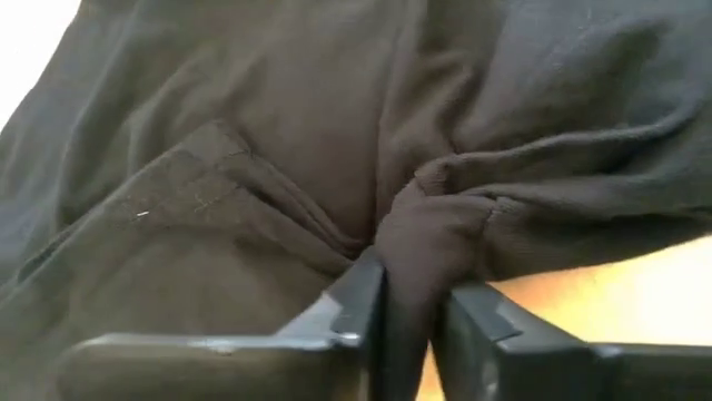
**How far off is pixel (672, 237) from whoever took this picture, in cm?**
8.4 cm.

**Along the viewing direction, how far away is pixel (447, 242), in cm?**
8.3 cm.

**What's the camera's distance to pixel (528, 185), in cm?**
8.8 cm.

